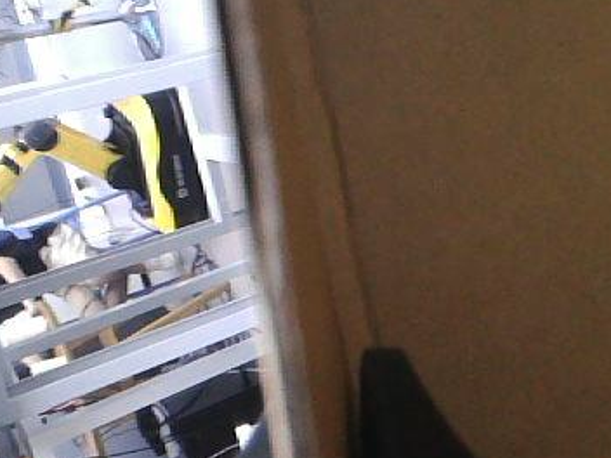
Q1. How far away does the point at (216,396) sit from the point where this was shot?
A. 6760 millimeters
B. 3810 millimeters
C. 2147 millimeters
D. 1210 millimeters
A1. C

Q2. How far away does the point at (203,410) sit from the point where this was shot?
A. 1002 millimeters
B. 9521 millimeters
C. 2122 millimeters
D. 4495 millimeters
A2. C

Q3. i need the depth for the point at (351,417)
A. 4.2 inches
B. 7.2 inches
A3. A

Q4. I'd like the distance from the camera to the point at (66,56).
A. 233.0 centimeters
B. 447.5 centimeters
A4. B

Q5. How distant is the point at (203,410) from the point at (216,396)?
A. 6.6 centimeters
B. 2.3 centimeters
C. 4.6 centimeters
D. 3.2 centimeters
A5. C

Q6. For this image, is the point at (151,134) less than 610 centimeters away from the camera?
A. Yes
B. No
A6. A

